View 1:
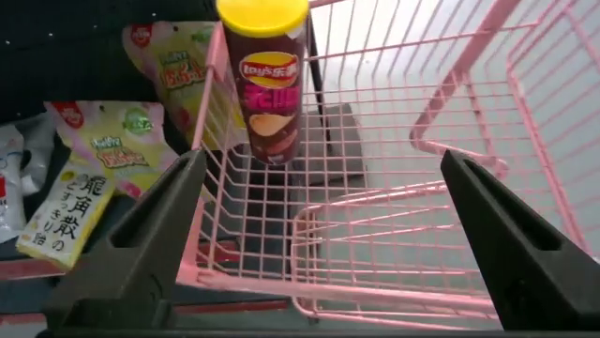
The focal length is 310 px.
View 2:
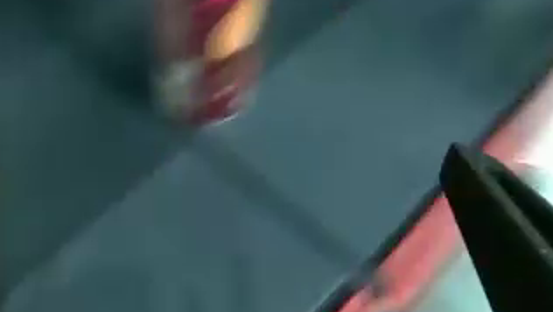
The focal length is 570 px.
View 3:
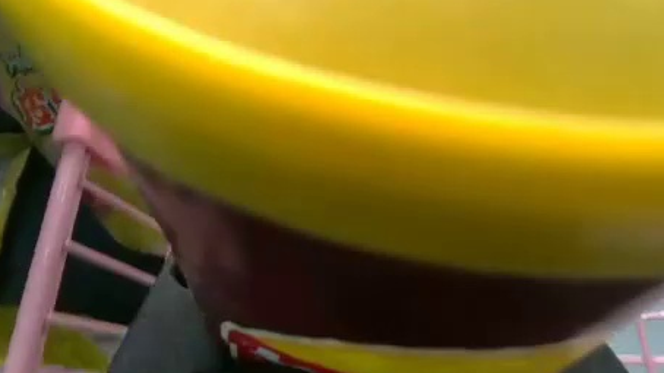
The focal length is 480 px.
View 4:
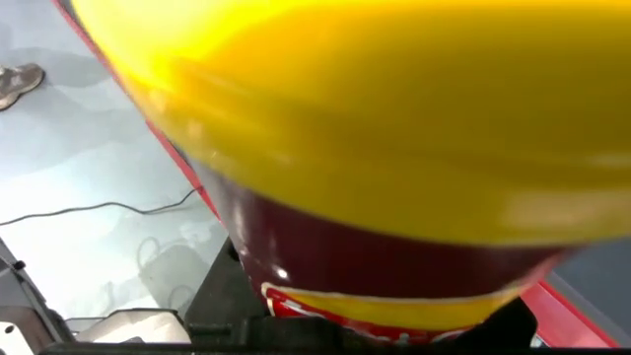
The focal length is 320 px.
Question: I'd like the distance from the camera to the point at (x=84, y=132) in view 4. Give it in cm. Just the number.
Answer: 132.2

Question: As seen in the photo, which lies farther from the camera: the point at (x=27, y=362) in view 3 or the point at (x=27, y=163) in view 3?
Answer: point at (x=27, y=163) in view 3

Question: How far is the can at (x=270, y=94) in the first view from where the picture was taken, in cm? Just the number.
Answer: 29.8

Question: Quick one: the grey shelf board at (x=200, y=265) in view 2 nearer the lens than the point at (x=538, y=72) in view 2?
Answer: Yes.

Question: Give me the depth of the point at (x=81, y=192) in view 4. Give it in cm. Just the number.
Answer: 121.3

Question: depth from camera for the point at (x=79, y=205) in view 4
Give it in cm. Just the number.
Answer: 119.3

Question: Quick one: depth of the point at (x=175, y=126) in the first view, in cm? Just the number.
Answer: 54.9

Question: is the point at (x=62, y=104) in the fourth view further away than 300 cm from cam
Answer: No.

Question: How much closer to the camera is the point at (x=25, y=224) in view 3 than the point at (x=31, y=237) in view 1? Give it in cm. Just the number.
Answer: 11.1

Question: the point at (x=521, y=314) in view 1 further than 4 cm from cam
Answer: Yes.

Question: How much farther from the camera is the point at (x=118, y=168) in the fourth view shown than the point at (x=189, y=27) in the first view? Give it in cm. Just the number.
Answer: 84.5

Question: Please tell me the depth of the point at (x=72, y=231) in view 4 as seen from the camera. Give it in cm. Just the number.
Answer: 115.1

